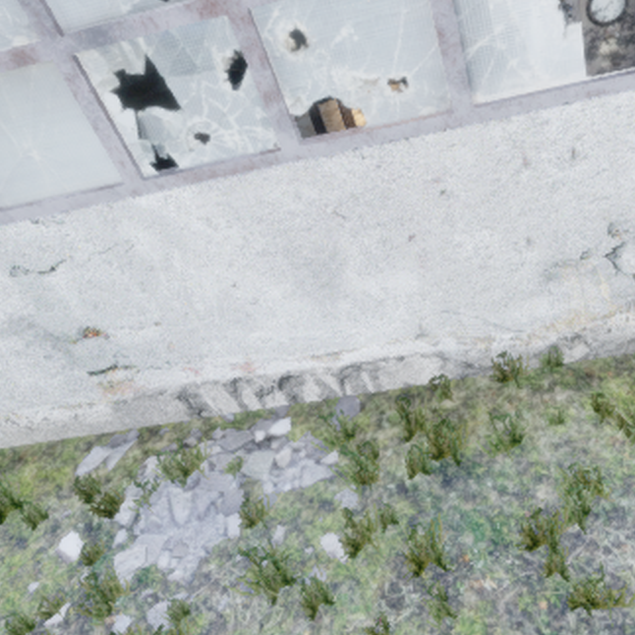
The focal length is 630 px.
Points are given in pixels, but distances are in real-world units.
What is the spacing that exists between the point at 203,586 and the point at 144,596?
0.51 meters

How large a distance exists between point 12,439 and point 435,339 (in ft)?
15.9

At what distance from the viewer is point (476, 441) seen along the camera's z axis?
5.34 metres

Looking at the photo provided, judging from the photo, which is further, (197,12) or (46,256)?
(46,256)

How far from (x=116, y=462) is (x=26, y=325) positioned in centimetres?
170

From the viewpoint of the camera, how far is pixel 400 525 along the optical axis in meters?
5.42

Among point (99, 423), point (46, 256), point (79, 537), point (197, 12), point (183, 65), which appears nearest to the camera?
point (197, 12)

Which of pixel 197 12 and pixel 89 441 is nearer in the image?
pixel 197 12

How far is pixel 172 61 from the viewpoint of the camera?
31.1 ft

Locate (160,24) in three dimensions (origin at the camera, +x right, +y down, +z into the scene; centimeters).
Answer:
(-105, -198, 409)

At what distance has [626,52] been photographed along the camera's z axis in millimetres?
3842

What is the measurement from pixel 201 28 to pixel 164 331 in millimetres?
5322

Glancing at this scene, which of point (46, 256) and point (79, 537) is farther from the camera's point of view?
point (79, 537)

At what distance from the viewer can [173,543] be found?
239 inches

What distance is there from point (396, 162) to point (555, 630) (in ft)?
11.2

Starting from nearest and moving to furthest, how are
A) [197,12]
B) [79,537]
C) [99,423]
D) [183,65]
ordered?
[197,12], [79,537], [99,423], [183,65]

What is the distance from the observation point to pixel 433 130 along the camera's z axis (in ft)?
14.4

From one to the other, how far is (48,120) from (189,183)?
6.85m

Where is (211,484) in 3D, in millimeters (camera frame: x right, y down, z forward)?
(-907, 1430, 6147)

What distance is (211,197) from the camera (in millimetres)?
5013

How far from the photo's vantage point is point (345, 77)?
944 cm

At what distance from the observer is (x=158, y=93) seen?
9891 millimetres

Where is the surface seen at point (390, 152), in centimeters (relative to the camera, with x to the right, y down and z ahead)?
(55, -124, 452)
